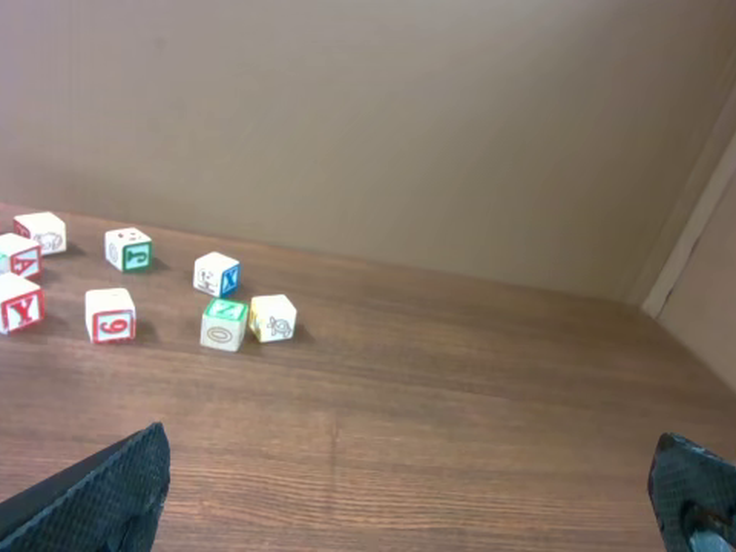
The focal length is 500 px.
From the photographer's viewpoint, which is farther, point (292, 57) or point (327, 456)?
point (292, 57)

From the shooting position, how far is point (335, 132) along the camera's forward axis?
0.579 meters

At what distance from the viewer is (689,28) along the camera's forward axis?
1.814 ft

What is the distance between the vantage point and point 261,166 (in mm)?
590

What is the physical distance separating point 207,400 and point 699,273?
0.641m

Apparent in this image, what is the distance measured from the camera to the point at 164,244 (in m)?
0.567

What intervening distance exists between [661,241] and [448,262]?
0.314 meters

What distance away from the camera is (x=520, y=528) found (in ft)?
1.035

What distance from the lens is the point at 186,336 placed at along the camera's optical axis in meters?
0.427

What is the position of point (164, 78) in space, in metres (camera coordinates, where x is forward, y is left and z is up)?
(0.542, 0.213, 0.208)

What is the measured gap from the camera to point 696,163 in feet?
2.062

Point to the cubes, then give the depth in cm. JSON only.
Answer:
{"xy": [275, 319], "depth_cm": 43.7}

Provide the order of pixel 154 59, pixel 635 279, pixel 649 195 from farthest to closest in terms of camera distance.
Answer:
1. pixel 635 279
2. pixel 649 195
3. pixel 154 59

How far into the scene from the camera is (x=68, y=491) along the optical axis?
7.2cm

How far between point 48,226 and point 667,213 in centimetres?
73.8

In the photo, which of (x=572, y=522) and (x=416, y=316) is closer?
(x=572, y=522)

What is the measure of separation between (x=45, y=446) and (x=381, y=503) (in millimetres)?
201

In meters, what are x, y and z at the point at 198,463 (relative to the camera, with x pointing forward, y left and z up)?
(0.315, 0.103, -0.116)

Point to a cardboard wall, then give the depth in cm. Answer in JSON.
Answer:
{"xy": [387, 123], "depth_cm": 57.8}
